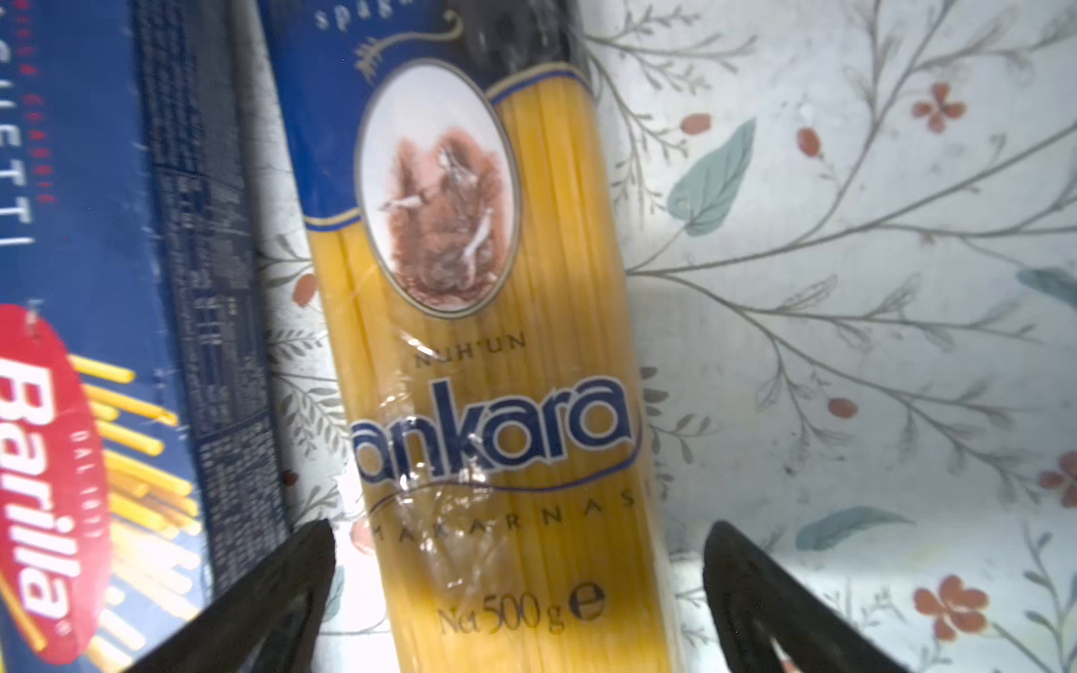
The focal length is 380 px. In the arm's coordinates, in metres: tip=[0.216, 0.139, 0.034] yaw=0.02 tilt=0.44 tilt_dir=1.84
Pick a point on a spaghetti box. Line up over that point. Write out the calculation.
Spaghetti box: at (143, 498)
Spot straight below the gripper: (514, 543)
Error right in the image: about -0.092 m
Error up in the image: about 0.011 m
Image right, in the arm's axes = (cos(yaw), sin(yaw)) = (cos(0.02), sin(0.02)) = (1.000, 0.020)
Image up, in the arm's axes = (-sin(yaw), cos(yaw)) = (-0.020, 1.000)
Move = error right * image right + error up * image up = -0.092 * (1.000, 0.020) + 0.011 * (-0.020, 1.000) = (-0.092, 0.009) m
New position = tip + move = (0.216, 0.139) + (-0.092, 0.009) = (0.124, 0.148) m
Distance to move = sqrt((-0.092)^2 + 0.009^2) = 0.092 m
Already lined up (within 0.02 m)? 0.092 >= 0.02, so no
